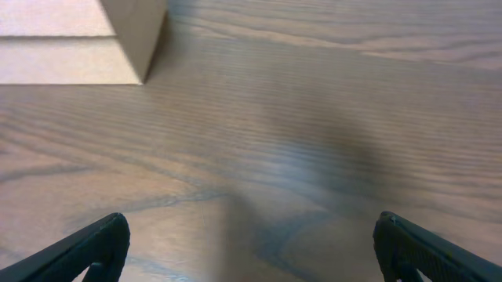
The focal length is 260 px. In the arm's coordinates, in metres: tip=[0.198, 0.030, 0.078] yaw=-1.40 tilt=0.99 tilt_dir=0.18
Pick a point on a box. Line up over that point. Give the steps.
Box: at (75, 41)
Going straight down, the gripper lands at: (251, 262)
Error right in the picture ≈ -0.143 m
Error up in the picture ≈ 0.156 m
Picture right, in the arm's axes = (cos(yaw), sin(yaw)) = (cos(-1.40), sin(-1.40)) = (0.170, -0.985)
Picture up, in the arm's axes = (-sin(yaw), cos(yaw)) = (0.985, 0.170)
Move = error right × picture right + error up × picture up = -0.143 × (0.170, -0.985) + 0.156 × (0.985, 0.170) = (0.129, 0.167) m
Goal = tip + move = (0.198, 0.030) + (0.129, 0.167) = (0.327, 0.197) m
Length of the move = √(0.129² + 0.167²) = 0.211 m
Lined up before the move (within 0.02 m)? 0.211 ≥ 0.02, so no
